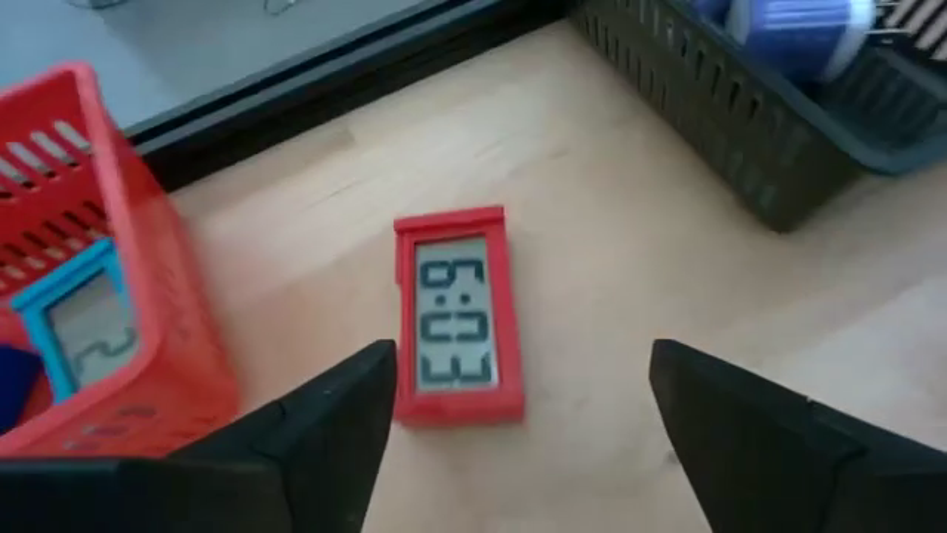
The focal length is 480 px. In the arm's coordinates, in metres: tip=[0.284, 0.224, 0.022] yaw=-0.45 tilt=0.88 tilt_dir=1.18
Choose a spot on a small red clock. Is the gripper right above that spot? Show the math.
Small red clock: at (460, 314)
Going straight down, the gripper lands at: (521, 378)
Error right in the image ≈ -0.017 m
Error up in the image ≈ 0.019 m
Image right, in the arm's axes = (cos(yaw), sin(yaw)) = (cos(-0.45), sin(-0.45)) = (0.900, -0.435)
Image up, in the arm's axes = (-sin(yaw), cos(yaw)) = (0.435, 0.900)
Move = error right * image right + error up * image up = -0.017 * (0.900, -0.435) + 0.019 * (0.435, 0.900) = (-0.007, 0.024) m
Target = tip + move = (0.284, 0.224) + (-0.007, 0.024) = (0.277, 0.248) m
Distance to move = sqrt((-0.007)^2 + 0.024^2) = 0.025 m
Lined up (within 0.02 m)? 0.025 >= 0.02, so no
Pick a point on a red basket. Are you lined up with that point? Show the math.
Red basket: at (89, 222)
Going straight down, the gripper lands at: (521, 378)
Error right in the image ≈ -0.145 m
Error up in the image ≈ 0.059 m
Image right, in the arm's axes = (cos(yaw), sin(yaw)) = (cos(-0.45), sin(-0.45)) = (0.900, -0.435)
Image up, in the arm's axes = (-sin(yaw), cos(yaw)) = (0.435, 0.900)
Move = error right * image right + error up * image up = -0.145 * (0.900, -0.435) + 0.059 * (0.435, 0.900) = (-0.105, 0.116) m
Target = tip + move = (0.284, 0.224) + (-0.105, 0.116) = (0.179, 0.340) m
Distance to move = sqrt((-0.105)^2 + 0.116^2) = 0.156 m
Lined up (within 0.02 m)? 0.156 >= 0.02, so no
